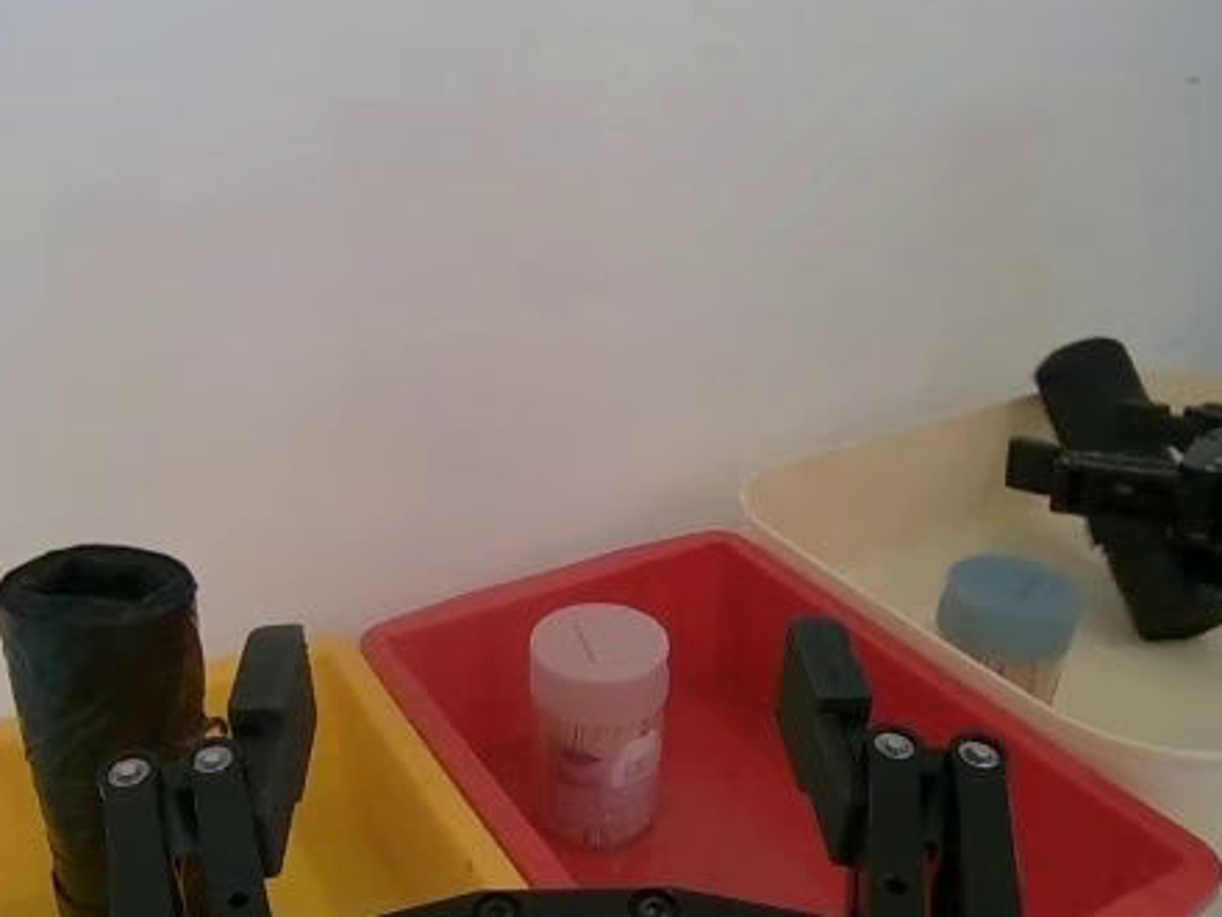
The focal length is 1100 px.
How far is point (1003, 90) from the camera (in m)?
0.563
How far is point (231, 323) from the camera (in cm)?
44.0
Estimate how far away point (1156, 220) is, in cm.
66.9
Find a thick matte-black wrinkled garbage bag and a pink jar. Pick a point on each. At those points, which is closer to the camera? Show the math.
Thick matte-black wrinkled garbage bag: pixel (101, 632), depth ≈ 26.6 cm
Pink jar: pixel (601, 657), depth ≈ 39.8 cm
Comparison: 26.6 < 39.8
Closer to the camera: thick matte-black wrinkled garbage bag
